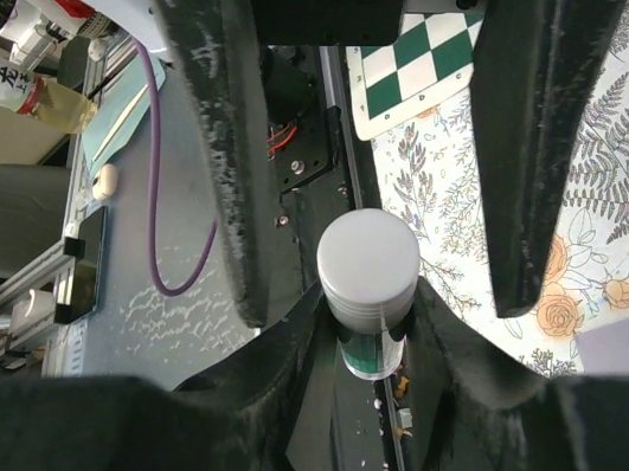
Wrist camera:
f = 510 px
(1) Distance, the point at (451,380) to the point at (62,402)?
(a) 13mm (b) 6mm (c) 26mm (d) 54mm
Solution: d
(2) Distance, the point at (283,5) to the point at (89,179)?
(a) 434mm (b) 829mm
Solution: b
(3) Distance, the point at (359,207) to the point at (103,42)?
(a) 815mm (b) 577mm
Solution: a
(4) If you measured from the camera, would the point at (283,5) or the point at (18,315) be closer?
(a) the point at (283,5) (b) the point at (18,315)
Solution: a
